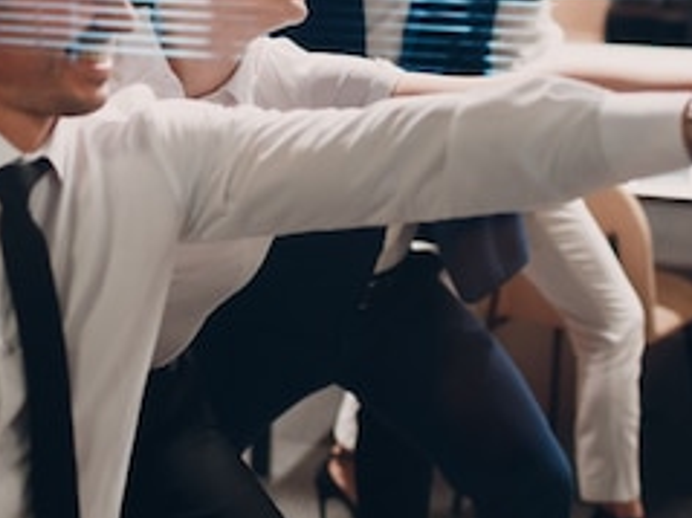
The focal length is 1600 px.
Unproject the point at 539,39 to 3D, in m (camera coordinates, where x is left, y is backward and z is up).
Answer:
(-0.26, -2.14, 0.30)

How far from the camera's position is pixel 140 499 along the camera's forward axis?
1.67m

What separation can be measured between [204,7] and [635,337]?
1.28 metres

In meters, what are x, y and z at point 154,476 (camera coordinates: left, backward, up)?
(0.20, -1.67, -0.22)

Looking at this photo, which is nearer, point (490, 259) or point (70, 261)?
point (70, 261)

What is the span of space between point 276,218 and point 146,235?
11 centimetres

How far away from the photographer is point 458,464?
2021mm

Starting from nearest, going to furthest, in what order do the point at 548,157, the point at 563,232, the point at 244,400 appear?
the point at 548,157
the point at 244,400
the point at 563,232

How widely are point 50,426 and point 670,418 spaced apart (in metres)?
2.42

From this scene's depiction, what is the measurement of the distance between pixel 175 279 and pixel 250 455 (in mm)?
1581

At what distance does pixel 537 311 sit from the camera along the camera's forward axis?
2852 mm

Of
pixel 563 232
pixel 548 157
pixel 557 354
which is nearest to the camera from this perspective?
pixel 548 157

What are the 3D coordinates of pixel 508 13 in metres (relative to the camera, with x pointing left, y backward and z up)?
(-0.19, -1.81, 0.28)

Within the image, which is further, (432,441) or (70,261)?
(432,441)

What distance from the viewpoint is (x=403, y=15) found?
1.80 m

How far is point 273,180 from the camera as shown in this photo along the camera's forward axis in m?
1.31

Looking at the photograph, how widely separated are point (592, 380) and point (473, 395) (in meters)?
0.74

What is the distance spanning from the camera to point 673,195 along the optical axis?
2793mm

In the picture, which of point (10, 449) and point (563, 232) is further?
point (563, 232)

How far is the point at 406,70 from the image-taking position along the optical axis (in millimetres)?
1747

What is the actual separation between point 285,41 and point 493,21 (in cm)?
24

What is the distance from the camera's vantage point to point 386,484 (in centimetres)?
233

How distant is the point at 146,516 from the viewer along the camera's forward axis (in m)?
1.67
